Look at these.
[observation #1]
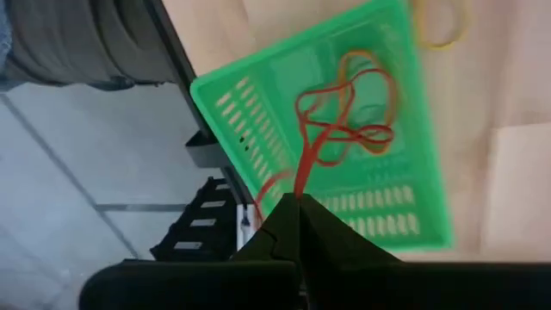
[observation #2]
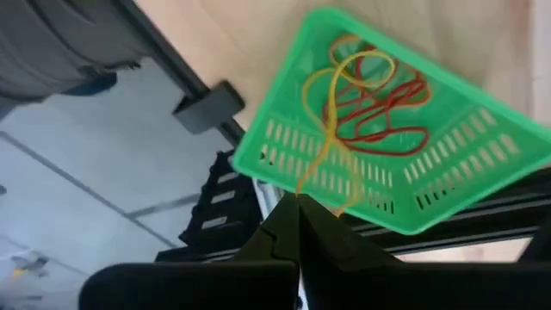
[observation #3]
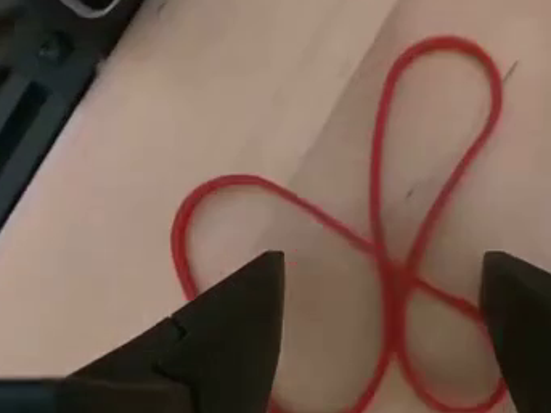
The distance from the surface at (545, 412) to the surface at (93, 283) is 0.103 meters.
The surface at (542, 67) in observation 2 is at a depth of 0.173 meters.
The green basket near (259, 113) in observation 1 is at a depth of 0.209 meters.
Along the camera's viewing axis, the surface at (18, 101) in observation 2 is 0.434 meters out.
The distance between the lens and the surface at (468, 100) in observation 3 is 0.117 meters.
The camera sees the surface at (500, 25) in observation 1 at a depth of 0.154 meters.
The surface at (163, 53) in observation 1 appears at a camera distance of 0.220 meters.
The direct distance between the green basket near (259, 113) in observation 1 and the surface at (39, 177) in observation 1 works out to 1.949 meters.
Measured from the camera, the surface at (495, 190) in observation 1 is 0.210 meters away.
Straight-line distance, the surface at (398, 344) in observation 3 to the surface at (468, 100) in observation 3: 0.059 meters.
